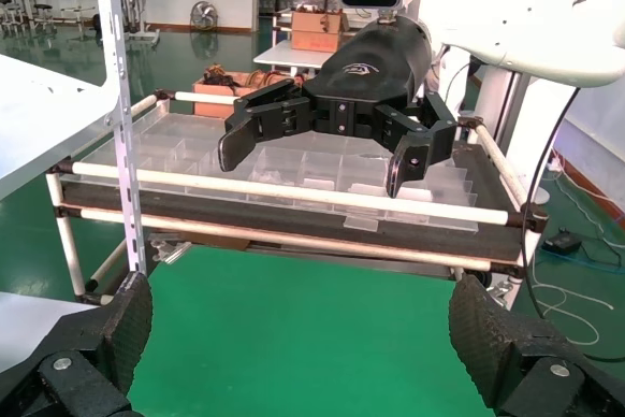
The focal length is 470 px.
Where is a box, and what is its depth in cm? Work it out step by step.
Location: (319, 29)
Endpoints: (292, 31), (341, 33)
Apparent size = sqrt((341 - 292)^2 + (33 - 31)^2) = 49 px
Real size: about 44.6 cm
Distance = focal length * real size / apparent size = 470 * 44.6 / 49 = 427.8 cm
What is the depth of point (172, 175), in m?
1.056
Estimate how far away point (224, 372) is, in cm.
62.2
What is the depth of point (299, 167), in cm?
118.4
